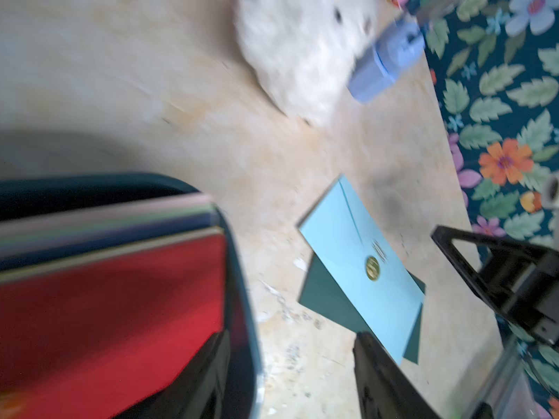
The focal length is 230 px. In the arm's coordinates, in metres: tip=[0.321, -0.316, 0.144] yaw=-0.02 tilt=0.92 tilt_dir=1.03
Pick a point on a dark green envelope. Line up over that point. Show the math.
Dark green envelope: at (323, 297)
Where the gripper would land: (247, 325)
Offset right in the image: about 0.118 m
Offset up in the image: about 0.009 m
Image right, in the arm's axes = (cos(yaw), sin(yaw)) = (cos(-0.02), sin(-0.02)) = (1.000, -0.020)
Image up, in the arm's axes = (-sin(yaw), cos(yaw)) = (0.020, 1.000)
Move = offset right * image right + offset up * image up = 0.118 * (1.000, -0.020) + 0.009 * (0.020, 1.000) = (0.118, 0.007) m
Goal = tip + move = (0.321, -0.316) + (0.118, 0.007) = (0.439, -0.309) m
Distance to move = sqrt(0.118^2 + 0.007^2) = 0.118 m
Lined up before the move (within 0.02 m)? 0.118 >= 0.02, so no
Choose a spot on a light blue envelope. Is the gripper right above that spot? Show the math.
Light blue envelope: at (339, 230)
Where the gripper would land: (247, 325)
Offset right in the image: about 0.145 m
Offset up in the image: about 0.083 m
Image right, in the arm's axes = (cos(yaw), sin(yaw)) = (cos(-0.02), sin(-0.02)) = (1.000, -0.020)
Image up, in the arm's axes = (-sin(yaw), cos(yaw)) = (0.020, 1.000)
Move = offset right * image right + offset up * image up = 0.145 * (1.000, -0.020) + 0.083 * (0.020, 1.000) = (0.147, 0.080) m
Goal = tip + move = (0.321, -0.316) + (0.147, 0.080) = (0.468, -0.236) m
Distance to move = sqrt(0.147^2 + 0.080^2) = 0.167 m
Lined up (within 0.02 m)? 0.167 >= 0.02, so no
